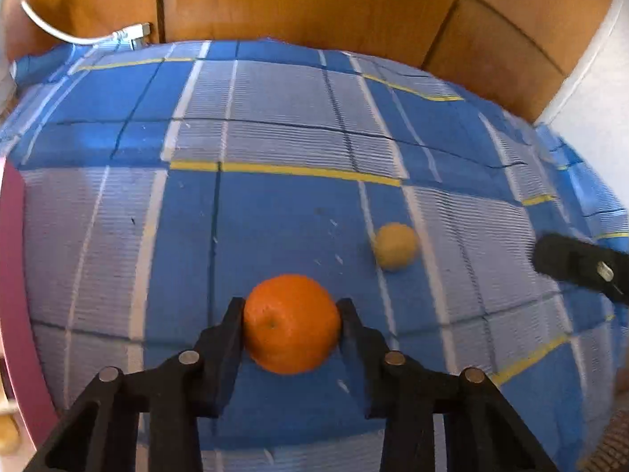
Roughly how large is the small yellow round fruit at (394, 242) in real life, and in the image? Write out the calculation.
Real size ≈ 2.7 cm
Edges: (390, 222), (401, 268)
Size in the image = √((401 - 390)² + (268 - 222)²) = 47 px
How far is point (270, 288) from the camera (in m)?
0.104
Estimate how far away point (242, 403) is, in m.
0.105
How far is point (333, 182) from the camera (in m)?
0.178
